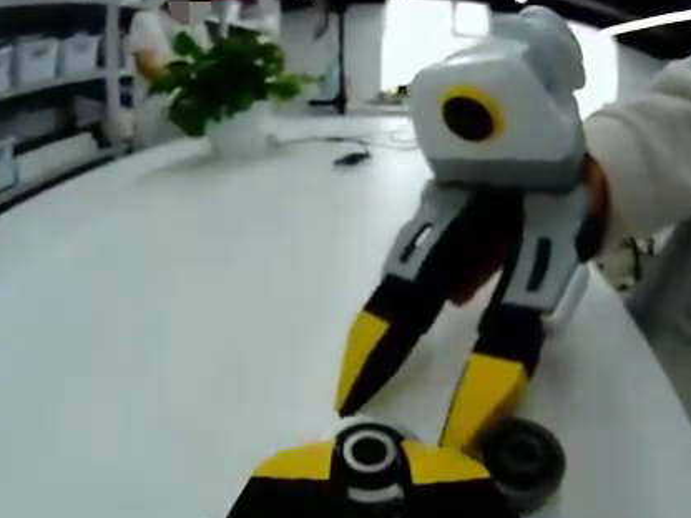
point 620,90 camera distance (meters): 3.829
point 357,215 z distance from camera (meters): 0.394
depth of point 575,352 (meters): 0.183
